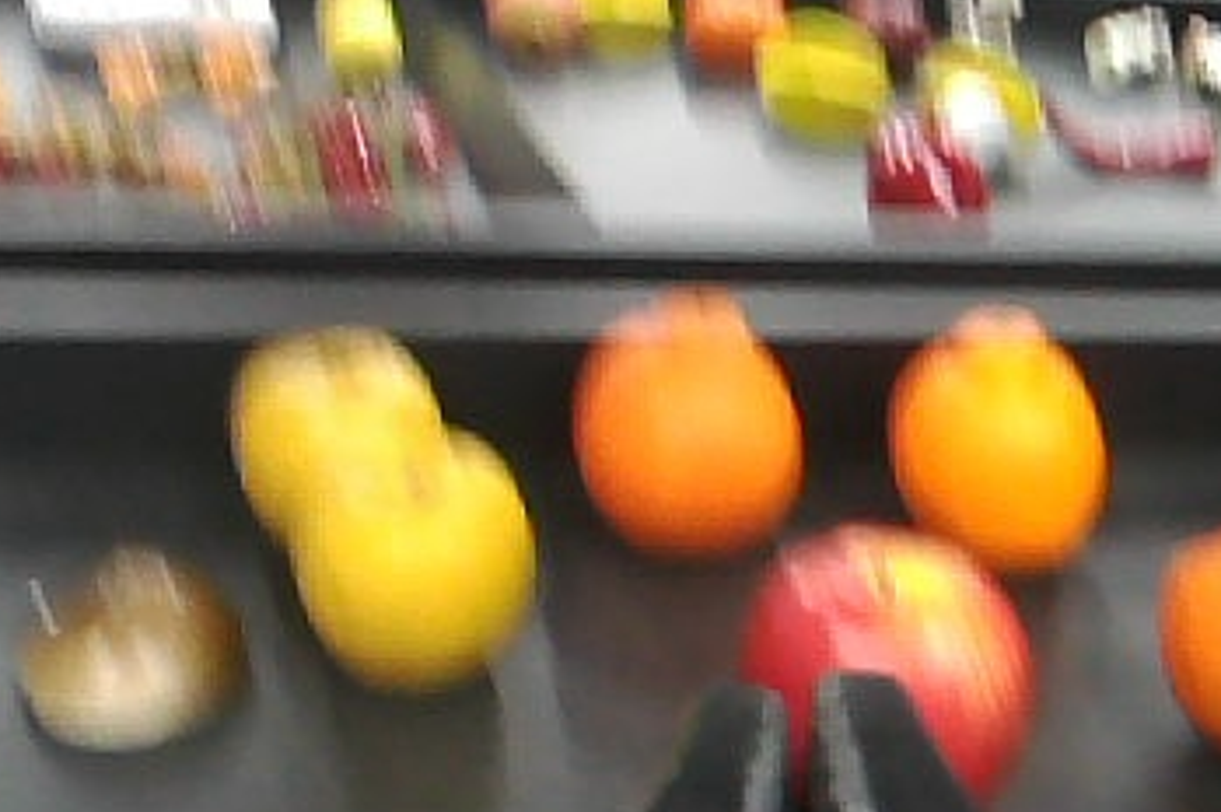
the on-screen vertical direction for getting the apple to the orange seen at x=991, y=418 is up
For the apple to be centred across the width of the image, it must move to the left.
